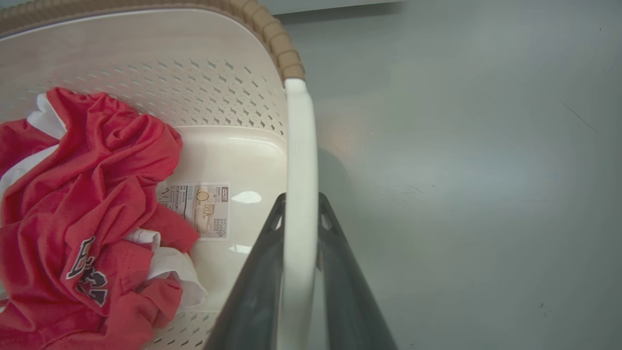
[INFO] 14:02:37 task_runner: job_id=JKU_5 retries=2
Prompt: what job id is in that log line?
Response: The job id is JKU_5.

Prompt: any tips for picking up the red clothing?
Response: pinch a fold of fabric and lift slowly

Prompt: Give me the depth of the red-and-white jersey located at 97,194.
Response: 0.17m.

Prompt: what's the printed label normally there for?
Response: giving product information

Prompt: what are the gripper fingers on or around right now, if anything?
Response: The fingers are straddling the rim of the white plastic basket.

